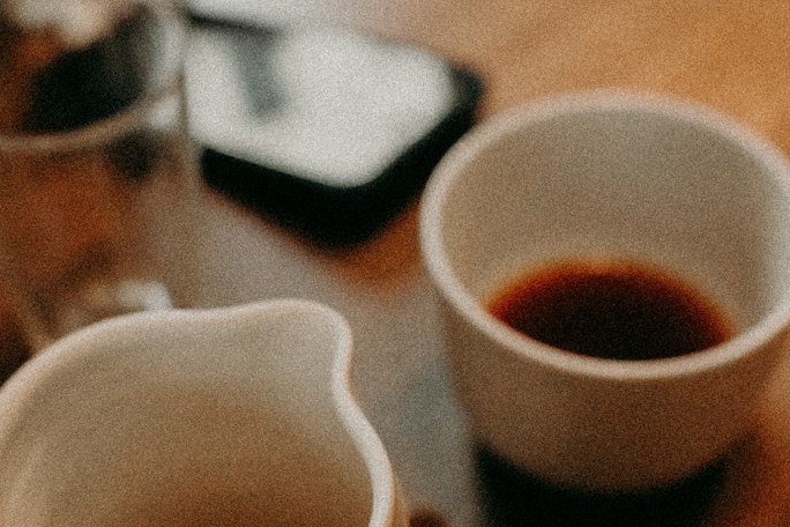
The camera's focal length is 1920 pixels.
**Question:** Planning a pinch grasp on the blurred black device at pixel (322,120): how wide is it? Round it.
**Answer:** 7 cm

